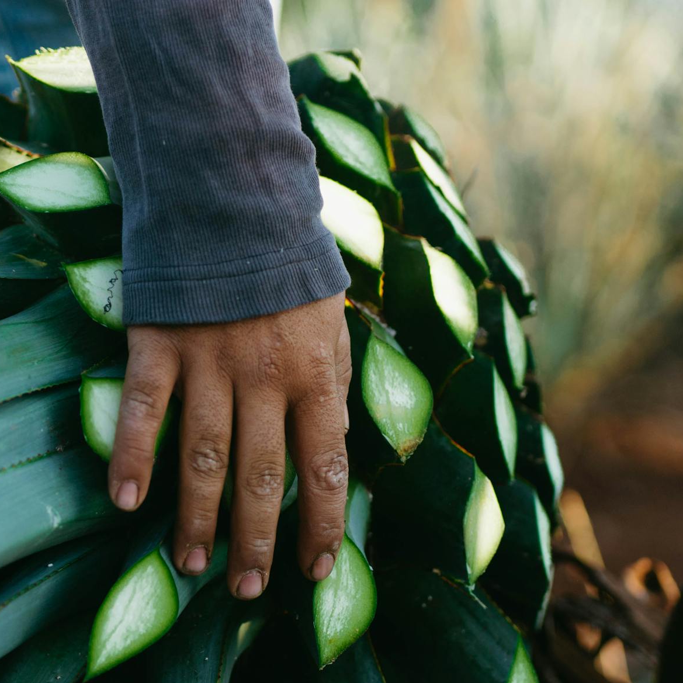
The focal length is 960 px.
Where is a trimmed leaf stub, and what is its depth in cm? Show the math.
Position in the image: (429, 305)
Opposite edges: (402, 233), (451, 373)
Apparent span = √((451 − 402)² + (373 − 233)²) = 148 px
True span ≈ 7.7 cm
Depth = focal length × true span / apparent span = 960 × 7.7 / 148 = 49.9 cm
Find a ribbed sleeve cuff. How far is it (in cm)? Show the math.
Position in the image: (235, 286)
Opposite edges: (124, 304), (345, 268)
Apparent span = √((345 − 124)² + (304 − 268)²) = 224 px
True span ≈ 10.0 cm
Depth = focal length × true span / apparent span = 960 × 10.0 / 224 = 42.9 cm
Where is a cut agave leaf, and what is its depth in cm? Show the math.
Position in the image: (346, 586)
Opposite edges: (332, 662), (363, 487)
Apparent span = √((363 − 332)² + (662 − 487)²) = 178 px
True span ≈ 8.2 cm
Depth = focal length × true span / apparent span = 960 × 8.2 / 178 = 44.2 cm
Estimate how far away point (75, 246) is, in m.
0.48
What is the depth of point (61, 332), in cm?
44.6
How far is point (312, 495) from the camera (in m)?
0.45
